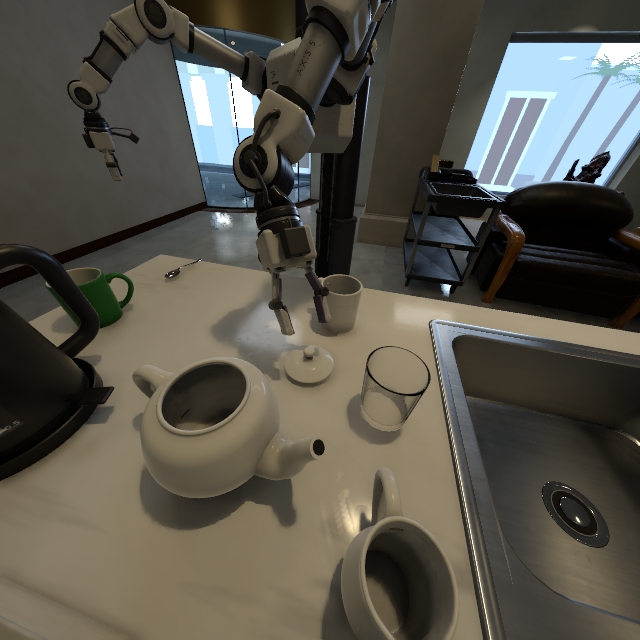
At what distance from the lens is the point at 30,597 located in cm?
18.9

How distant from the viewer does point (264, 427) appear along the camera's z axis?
239 mm

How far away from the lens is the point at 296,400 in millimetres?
368

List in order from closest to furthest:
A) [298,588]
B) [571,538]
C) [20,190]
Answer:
[298,588]
[571,538]
[20,190]

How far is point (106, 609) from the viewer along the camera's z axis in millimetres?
203

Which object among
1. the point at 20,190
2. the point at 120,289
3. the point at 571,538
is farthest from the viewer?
the point at 20,190

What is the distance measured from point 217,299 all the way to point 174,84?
466.1 centimetres

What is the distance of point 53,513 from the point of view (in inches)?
9.85

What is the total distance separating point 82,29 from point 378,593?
4.407m

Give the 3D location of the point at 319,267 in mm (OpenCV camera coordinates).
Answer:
(-3, -282, 1299)

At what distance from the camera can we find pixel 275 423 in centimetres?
25.9

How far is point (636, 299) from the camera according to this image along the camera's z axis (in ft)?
6.426

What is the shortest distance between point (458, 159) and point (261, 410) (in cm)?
574.9

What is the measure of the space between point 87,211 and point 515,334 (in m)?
3.870

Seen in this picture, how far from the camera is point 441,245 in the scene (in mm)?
2099

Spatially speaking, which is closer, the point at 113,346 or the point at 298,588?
the point at 298,588

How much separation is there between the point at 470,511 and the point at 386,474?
0.138 meters

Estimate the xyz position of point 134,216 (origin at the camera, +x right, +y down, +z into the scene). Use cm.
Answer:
(-244.3, -136.3, 318.0)

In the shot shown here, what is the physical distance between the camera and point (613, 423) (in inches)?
21.13

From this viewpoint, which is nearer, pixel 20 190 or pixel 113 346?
pixel 113 346

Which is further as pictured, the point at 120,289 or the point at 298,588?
the point at 120,289

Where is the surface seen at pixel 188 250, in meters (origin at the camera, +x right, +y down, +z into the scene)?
(-1.602, -0.847, 2.941)

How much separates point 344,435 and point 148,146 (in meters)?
4.410
